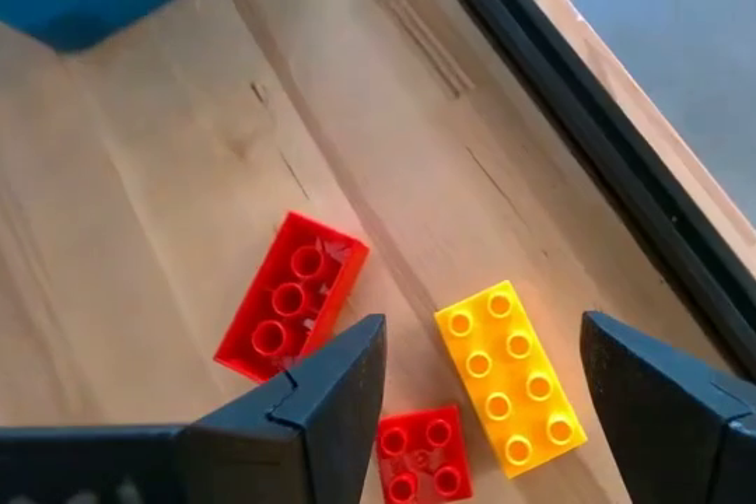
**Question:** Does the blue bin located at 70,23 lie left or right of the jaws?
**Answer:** Left for the blue bin located at 70,23.

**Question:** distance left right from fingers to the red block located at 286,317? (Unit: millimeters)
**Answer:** Approximately 71 mm left.

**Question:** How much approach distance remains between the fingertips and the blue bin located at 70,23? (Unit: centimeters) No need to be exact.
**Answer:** 14 cm from the fingertips.

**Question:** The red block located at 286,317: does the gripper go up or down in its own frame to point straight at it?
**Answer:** Move the gripper down.

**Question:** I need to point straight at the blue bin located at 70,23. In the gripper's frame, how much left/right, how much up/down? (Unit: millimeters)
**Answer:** It's 189 mm left and 83 mm up.

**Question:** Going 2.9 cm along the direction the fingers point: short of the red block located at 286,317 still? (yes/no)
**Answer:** yes

